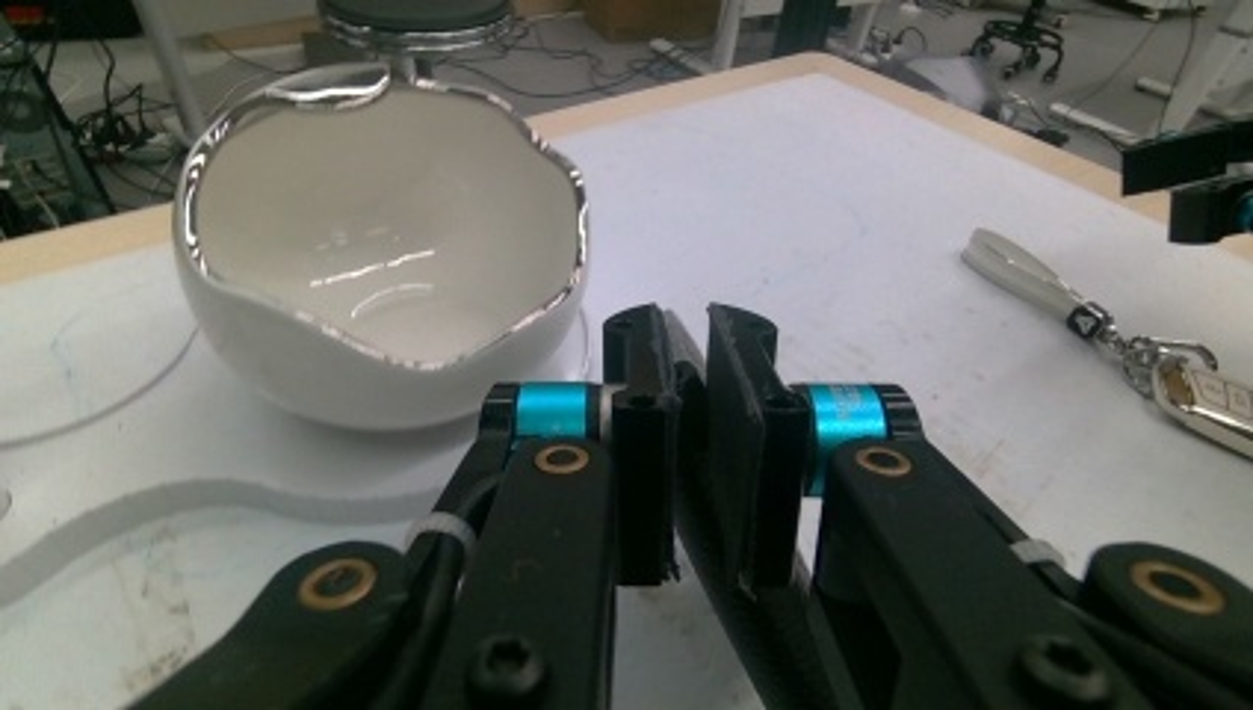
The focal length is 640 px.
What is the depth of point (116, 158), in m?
1.518
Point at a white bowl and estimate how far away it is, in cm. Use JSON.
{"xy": [379, 208], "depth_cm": 27.1}
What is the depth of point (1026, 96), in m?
2.505
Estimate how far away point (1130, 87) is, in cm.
268.3
